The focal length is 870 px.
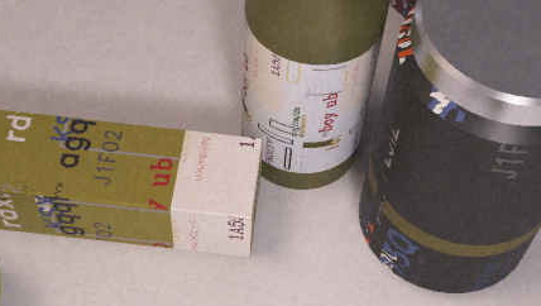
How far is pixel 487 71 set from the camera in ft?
1.02

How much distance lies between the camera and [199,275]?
1.372 feet

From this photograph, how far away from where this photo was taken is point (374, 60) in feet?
1.30

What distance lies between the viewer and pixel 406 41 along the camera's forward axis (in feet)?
1.12

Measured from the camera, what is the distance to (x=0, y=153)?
411 millimetres

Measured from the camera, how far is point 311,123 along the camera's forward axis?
1.333 feet

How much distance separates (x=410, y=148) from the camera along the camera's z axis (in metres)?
0.35

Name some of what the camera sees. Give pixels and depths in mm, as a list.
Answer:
- box (57, 176): 404 mm
- bottle (312, 46): 365 mm
- jar (486, 115): 313 mm

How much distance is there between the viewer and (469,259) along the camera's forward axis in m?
0.39
